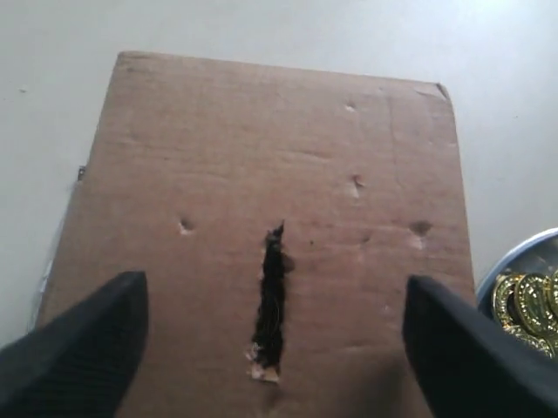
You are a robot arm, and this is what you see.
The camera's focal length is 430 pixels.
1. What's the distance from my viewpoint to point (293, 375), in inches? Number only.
5.0
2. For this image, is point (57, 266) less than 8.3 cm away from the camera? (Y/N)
N.
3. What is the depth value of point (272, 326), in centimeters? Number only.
13.3
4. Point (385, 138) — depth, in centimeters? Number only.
16.0
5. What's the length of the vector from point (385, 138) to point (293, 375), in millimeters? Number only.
88
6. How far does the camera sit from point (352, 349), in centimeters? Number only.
13.1
